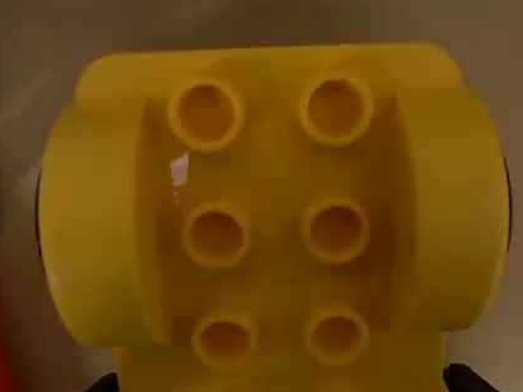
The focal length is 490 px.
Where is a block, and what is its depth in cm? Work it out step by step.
Pixel: (271, 205)
Edges: (47, 279), (497, 279)
Apparent size = 497 - 47 = 450 px
Physical size ≈ 5.3 cm
Depth = focal length * physical size / apparent size = 490 * 5.3 / 450 = 5.8 cm
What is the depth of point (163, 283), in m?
0.063
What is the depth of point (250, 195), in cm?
6.2
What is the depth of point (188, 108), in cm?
5.8
